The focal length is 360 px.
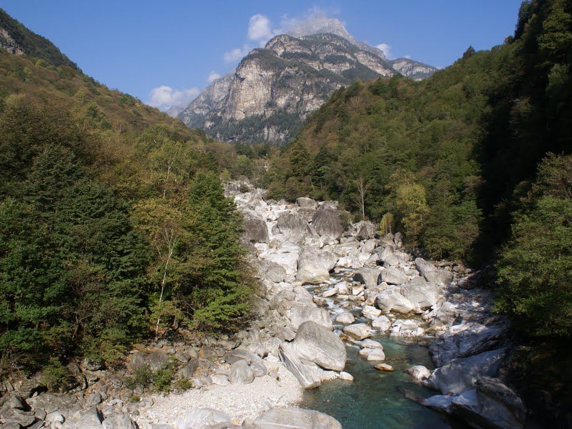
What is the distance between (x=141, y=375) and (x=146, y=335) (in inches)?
130

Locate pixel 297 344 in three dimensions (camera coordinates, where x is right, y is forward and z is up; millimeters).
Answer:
(586, 18339, -6685)

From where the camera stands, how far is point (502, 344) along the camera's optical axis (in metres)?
17.2

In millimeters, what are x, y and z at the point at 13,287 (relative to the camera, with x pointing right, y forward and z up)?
(-9259, 12186, -2470)

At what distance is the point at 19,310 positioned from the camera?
40.0 ft

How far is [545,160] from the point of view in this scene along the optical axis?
23657 millimetres

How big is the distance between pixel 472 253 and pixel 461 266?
1.52m

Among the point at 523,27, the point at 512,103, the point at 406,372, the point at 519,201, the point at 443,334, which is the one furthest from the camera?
the point at 523,27

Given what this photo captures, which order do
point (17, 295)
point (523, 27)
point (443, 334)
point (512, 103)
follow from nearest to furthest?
1. point (17, 295)
2. point (443, 334)
3. point (512, 103)
4. point (523, 27)

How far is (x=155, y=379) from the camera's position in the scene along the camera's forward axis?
15.0m

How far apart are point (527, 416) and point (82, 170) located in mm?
22734

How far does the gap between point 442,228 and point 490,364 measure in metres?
21.8

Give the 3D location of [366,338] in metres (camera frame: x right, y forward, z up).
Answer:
(4.96, 21.94, -7.66)

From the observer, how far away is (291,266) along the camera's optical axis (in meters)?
36.6

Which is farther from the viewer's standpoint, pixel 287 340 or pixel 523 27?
pixel 523 27

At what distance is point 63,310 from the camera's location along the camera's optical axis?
549 inches

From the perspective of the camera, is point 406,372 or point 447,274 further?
point 447,274

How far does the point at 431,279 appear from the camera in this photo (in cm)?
3042

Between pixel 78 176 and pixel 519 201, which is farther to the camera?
pixel 519 201

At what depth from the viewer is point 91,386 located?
14.0 meters

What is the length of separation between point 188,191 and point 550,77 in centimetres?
3034

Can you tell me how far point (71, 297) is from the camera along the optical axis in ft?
47.5

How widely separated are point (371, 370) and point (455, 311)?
29.9ft
